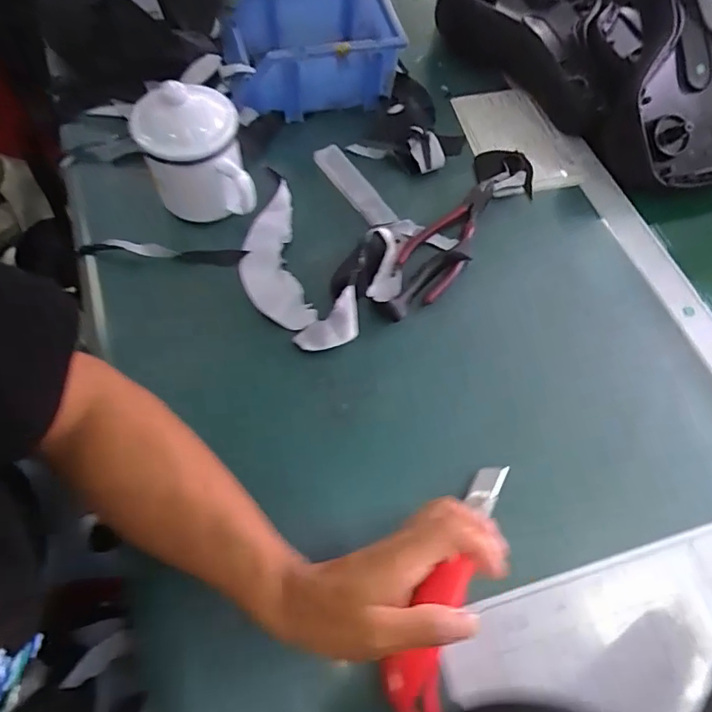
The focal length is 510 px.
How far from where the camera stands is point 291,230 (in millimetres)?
489

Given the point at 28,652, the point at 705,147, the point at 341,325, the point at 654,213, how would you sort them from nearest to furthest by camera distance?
the point at 28,652
the point at 341,325
the point at 705,147
the point at 654,213

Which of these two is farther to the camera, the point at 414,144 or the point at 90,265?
the point at 414,144

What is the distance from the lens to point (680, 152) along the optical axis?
508mm

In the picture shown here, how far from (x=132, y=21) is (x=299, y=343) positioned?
1.353 feet

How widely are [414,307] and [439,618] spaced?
0.258m

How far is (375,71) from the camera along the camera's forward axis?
1.708 ft

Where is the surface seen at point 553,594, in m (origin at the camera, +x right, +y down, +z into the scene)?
(0.140, 0.169, 0.359)

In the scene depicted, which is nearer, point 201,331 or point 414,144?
point 201,331

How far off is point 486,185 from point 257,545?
40.6cm

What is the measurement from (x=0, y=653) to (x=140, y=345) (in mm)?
260

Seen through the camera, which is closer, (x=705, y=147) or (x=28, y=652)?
(x=28, y=652)

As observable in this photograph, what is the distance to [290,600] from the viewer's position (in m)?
0.293

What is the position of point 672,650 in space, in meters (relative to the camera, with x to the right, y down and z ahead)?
(0.217, 0.202, 0.347)

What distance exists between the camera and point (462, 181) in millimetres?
536

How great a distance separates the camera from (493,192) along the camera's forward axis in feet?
1.702

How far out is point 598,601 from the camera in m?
0.359

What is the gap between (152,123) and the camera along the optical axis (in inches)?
16.34

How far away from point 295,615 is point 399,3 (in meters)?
0.817

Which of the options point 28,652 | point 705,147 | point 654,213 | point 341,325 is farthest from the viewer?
point 654,213

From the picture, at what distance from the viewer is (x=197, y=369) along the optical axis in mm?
441

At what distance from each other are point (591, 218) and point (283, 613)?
1.438 ft

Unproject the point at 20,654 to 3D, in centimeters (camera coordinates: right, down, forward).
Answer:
(-16.5, 14.7, 24.9)
